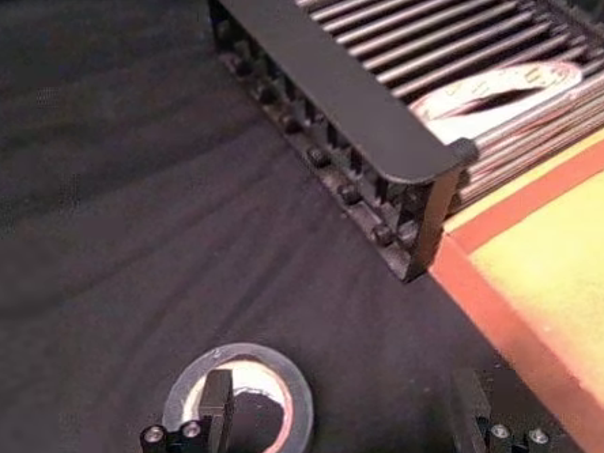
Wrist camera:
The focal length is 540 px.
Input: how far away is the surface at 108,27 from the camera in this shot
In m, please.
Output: 0.407 m
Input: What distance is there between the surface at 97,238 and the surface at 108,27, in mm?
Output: 196 mm
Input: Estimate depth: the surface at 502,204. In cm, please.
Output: 25.3 cm
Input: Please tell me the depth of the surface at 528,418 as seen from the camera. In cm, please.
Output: 22.8 cm
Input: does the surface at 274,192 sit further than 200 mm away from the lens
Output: yes
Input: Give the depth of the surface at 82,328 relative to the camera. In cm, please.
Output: 26.4 cm
